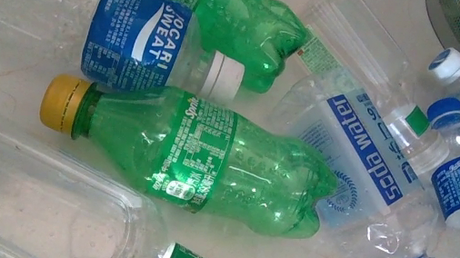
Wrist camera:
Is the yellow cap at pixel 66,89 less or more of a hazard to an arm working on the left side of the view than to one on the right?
more

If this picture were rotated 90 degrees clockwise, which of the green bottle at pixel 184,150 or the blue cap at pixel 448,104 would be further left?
the green bottle

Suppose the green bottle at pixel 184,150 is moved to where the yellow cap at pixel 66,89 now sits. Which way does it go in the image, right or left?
left

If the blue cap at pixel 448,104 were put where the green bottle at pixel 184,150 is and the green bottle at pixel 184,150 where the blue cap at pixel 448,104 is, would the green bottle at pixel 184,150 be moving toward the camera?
no

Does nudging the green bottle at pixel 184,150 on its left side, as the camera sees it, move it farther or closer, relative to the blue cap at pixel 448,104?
closer

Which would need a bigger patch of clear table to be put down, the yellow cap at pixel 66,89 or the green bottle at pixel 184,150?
the green bottle

